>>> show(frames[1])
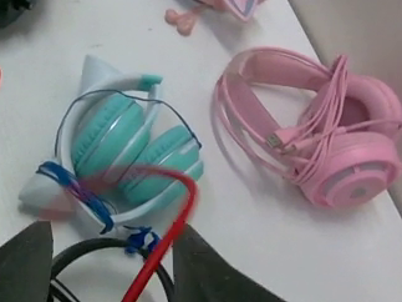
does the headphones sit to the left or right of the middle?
Right.
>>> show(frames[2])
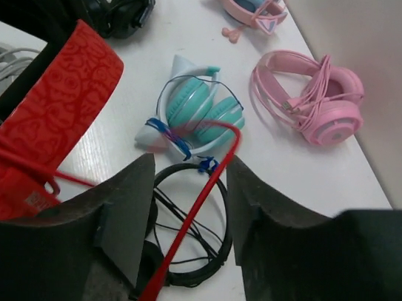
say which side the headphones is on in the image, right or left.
Right.
